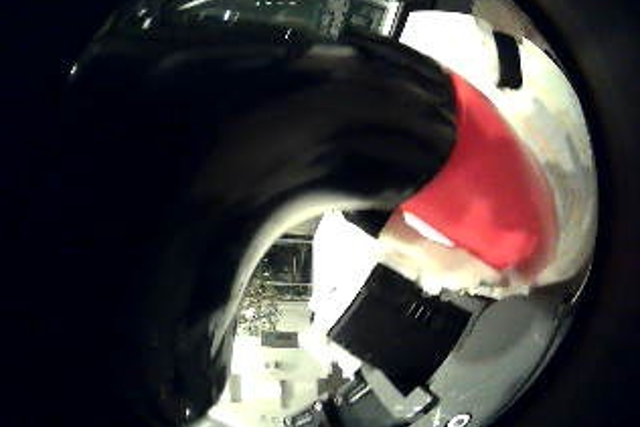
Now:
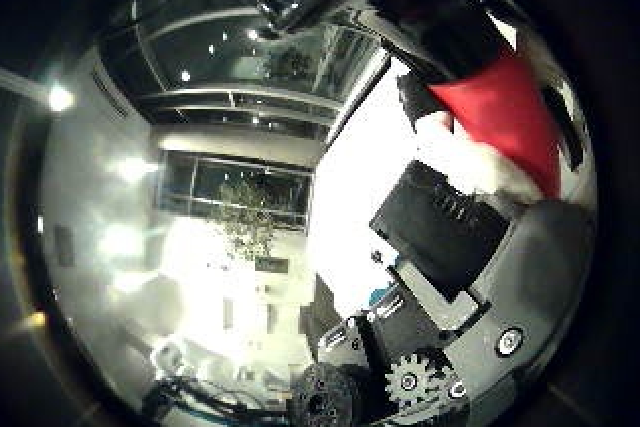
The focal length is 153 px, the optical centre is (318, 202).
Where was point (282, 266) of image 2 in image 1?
[291, 340]
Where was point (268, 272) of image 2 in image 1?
[275, 347]
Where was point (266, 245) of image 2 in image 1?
[270, 320]
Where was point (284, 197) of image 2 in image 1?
[288, 266]
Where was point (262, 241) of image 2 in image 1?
[266, 316]
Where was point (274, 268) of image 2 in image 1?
[282, 342]
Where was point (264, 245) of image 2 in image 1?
[268, 320]
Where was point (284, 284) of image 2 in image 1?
[295, 359]
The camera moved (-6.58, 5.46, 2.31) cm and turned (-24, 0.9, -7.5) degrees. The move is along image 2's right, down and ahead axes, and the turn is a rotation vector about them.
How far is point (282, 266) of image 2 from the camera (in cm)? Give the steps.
Match in image 1: (291, 340)
Lens distortion: too large to triangulate
Estimated depth: about 326.1 cm
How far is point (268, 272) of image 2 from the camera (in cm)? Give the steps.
Match in image 1: (275, 347)
Lens distortion: too large to triangulate
Estimated depth: about 315.8 cm
